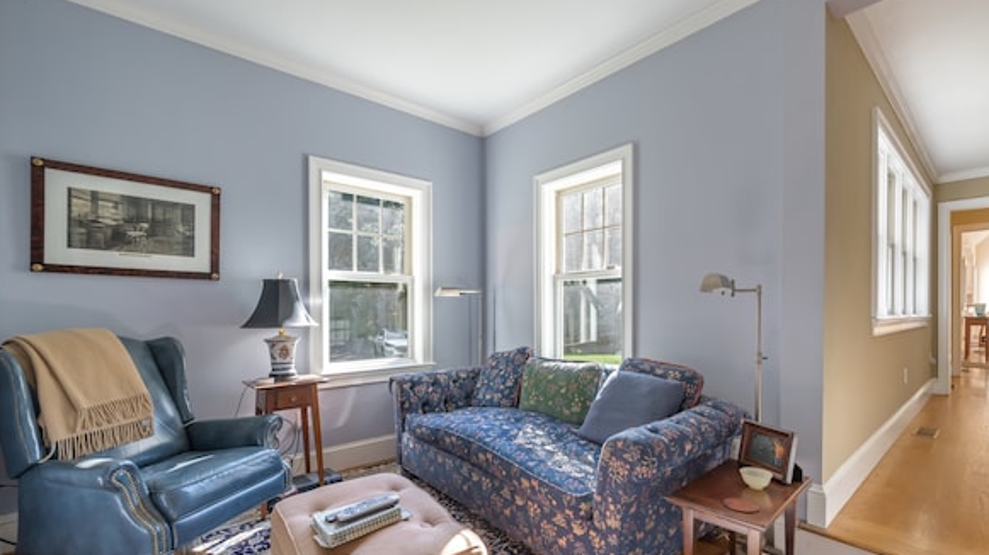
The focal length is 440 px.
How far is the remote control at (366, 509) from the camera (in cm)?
157.5
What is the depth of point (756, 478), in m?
1.655
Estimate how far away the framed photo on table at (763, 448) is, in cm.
176.8
